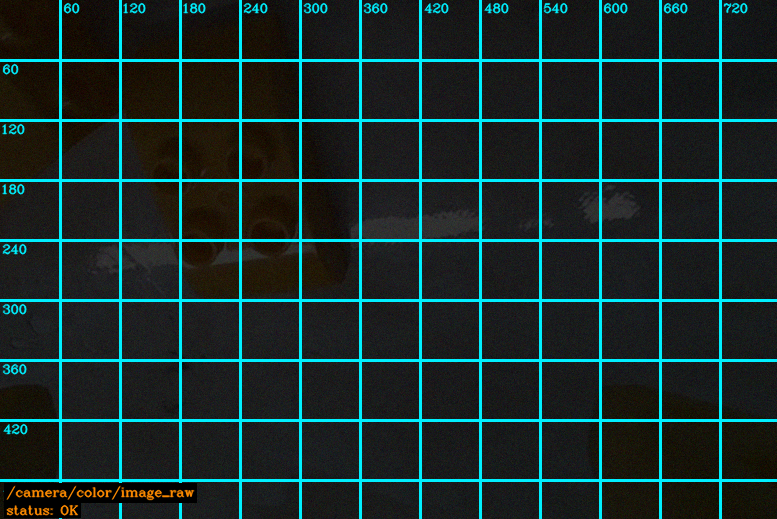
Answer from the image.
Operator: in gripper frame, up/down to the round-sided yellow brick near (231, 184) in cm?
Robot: The round-sided yellow brick near (231, 184) is 1.5 centimeters up.
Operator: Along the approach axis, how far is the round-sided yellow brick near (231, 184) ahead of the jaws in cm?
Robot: 4.6 centimeters.
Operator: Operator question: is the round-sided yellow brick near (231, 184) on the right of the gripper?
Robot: no
